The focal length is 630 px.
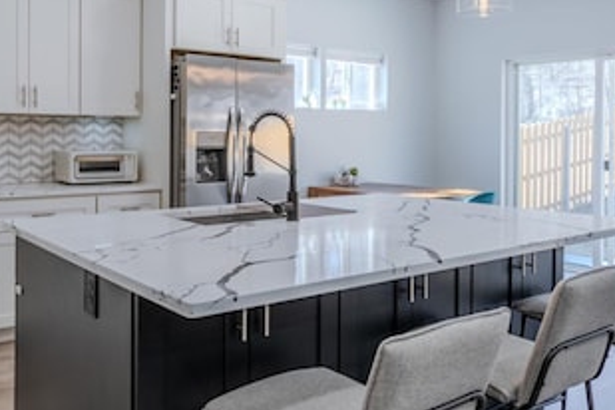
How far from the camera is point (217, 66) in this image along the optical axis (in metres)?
4.04

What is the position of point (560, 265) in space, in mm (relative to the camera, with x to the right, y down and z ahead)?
(1058, 242, 2902)

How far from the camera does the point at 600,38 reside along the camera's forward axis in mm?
5626

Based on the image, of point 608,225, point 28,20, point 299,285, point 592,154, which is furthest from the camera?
point 592,154

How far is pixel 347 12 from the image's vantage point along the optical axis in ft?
19.3

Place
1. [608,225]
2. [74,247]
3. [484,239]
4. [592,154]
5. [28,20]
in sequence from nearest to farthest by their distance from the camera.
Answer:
[74,247], [484,239], [608,225], [28,20], [592,154]

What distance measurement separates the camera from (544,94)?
6.20m

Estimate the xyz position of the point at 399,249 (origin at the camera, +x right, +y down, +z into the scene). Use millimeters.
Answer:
(244, 117, 1822)

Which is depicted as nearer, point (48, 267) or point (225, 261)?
point (225, 261)

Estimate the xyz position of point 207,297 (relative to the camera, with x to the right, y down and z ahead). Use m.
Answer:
(-0.21, 0.18, 1.27)

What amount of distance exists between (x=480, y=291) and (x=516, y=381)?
0.66 metres

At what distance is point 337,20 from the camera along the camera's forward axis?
19.0 ft

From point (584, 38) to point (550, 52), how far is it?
1.01 ft

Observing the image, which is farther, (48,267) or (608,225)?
(608,225)

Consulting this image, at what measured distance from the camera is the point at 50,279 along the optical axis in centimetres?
195

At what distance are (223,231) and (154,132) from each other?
222 cm

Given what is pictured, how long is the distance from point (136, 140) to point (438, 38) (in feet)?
12.6

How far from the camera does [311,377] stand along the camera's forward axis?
174 cm

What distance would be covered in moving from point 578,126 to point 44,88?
4.67 metres

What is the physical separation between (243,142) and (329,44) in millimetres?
2086

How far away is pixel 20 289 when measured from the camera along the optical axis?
221cm

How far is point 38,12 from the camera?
144 inches

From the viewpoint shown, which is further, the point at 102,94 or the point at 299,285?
the point at 102,94
